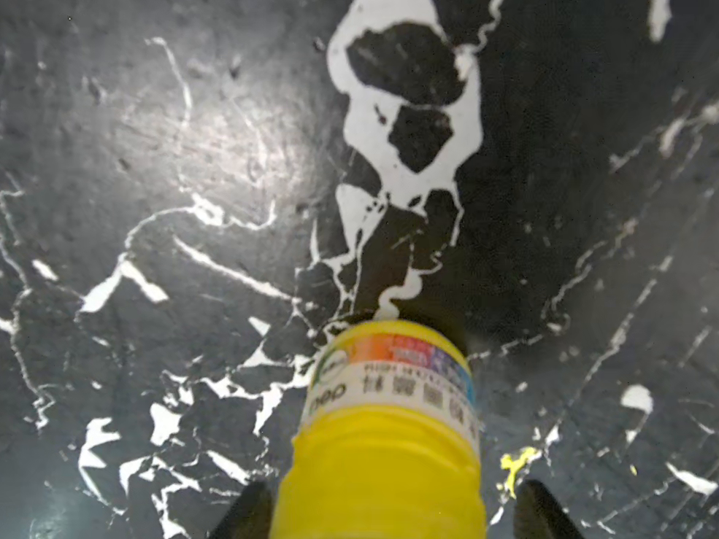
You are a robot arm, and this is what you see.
Q1. How far from pixel <466, 481> is pixel <658, 460> in millimetres? Tell me briefly.
A1. Estimated: 59 mm.

Q2. Straight-line distance, pixel <79, 102> to pixel <409, 143> in millimetres? Tell me briefly.
A2. 54 mm

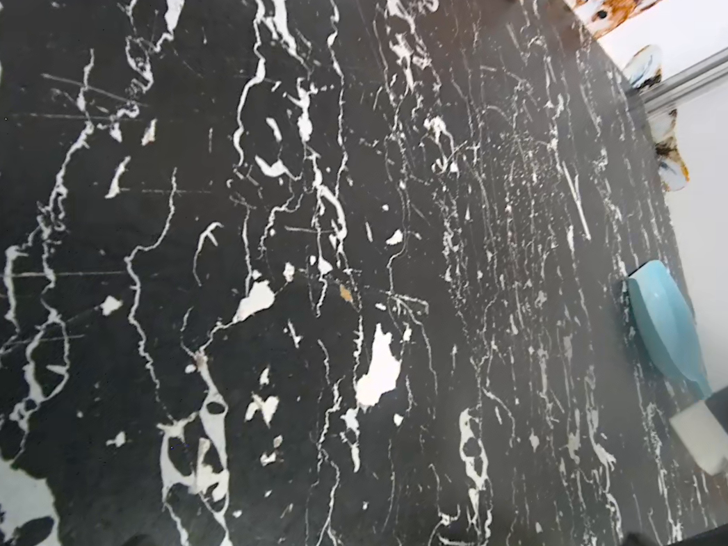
Q3. How far from pixel <316, 277> is pixel <277, 289> in millimetres? Tell me briefly.
A3. Estimated: 22 mm.

Q4. Straight-line distance, pixel <726, 282> to pixel <111, 386> in millimetres? Tell me briefly.
A4. 818 mm

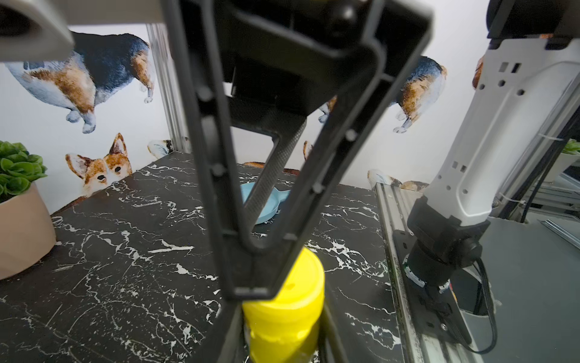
Q5. How far from pixel <192, 311> is pixel <160, 48> in millimetres? Tell me briefly.
A5. Estimated: 680 mm.

Q6. Straight-line distance, pixel <136, 198> to pixel <314, 337> in millimetres? Tell me briefly.
A6. 570 mm

